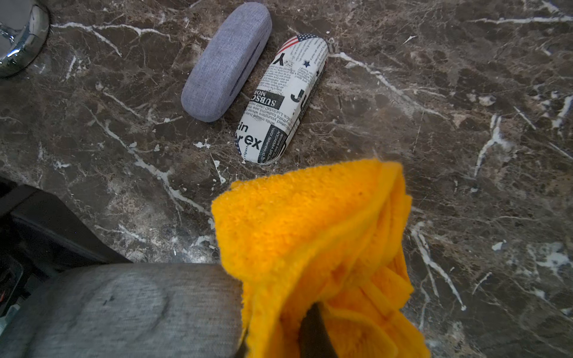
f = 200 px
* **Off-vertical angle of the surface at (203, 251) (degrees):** 90°
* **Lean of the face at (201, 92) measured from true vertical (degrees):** 83°
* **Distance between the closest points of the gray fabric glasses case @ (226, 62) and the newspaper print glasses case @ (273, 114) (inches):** 1.1 inches
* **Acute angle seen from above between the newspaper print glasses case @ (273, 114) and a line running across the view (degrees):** 62°
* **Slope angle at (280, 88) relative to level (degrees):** 13°
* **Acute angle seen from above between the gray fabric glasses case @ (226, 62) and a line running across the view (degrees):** 60°
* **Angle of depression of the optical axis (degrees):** 77°
